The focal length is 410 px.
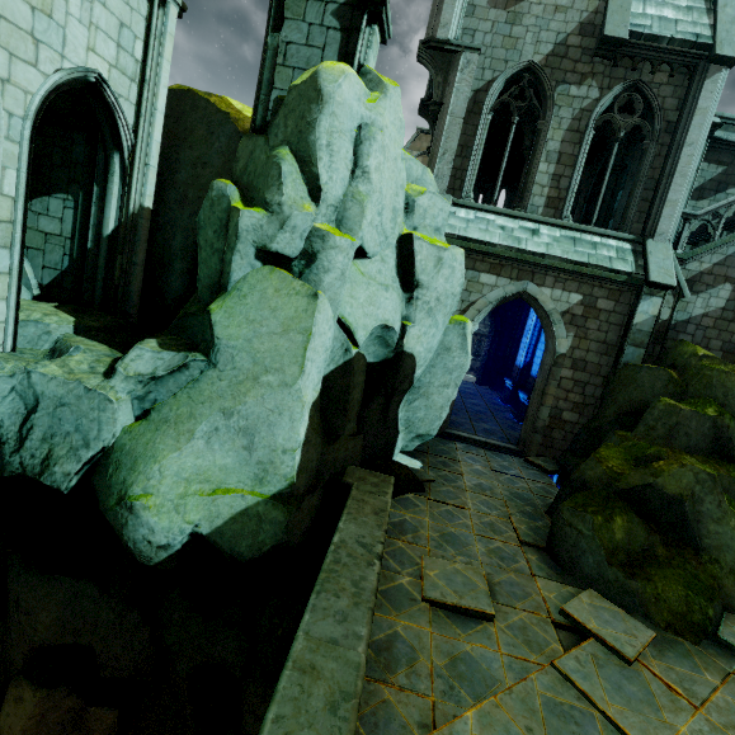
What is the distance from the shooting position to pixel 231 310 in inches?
261

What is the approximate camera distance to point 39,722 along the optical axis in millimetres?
7775

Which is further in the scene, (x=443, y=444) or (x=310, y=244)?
(x=443, y=444)

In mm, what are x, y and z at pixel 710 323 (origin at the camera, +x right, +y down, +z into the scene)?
(11359, -1482, 13184)

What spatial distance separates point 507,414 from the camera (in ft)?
59.3

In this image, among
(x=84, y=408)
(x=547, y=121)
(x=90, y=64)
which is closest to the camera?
(x=84, y=408)

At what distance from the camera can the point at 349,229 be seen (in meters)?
7.29

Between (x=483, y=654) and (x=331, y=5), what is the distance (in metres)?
11.1

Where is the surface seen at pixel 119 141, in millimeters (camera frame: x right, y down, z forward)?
(-5187, -4750, 8521)

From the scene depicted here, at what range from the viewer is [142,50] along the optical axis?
8.34 metres

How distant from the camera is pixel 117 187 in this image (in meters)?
8.85

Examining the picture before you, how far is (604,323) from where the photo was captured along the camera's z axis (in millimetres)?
12334

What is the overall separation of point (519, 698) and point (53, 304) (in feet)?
35.8

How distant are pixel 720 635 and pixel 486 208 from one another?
11.4 metres

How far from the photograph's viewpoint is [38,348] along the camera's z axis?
8036mm

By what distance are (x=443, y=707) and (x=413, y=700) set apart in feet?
1.09

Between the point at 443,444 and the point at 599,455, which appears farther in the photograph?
the point at 443,444

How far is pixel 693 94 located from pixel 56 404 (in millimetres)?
17549

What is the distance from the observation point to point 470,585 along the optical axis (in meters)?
6.33

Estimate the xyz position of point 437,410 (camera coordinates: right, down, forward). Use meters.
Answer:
(1.83, 1.11, 10.59)

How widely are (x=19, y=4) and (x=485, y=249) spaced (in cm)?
1094

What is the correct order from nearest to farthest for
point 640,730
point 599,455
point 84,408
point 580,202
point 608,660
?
point 640,730
point 608,660
point 84,408
point 599,455
point 580,202

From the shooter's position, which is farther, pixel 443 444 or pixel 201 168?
pixel 443 444
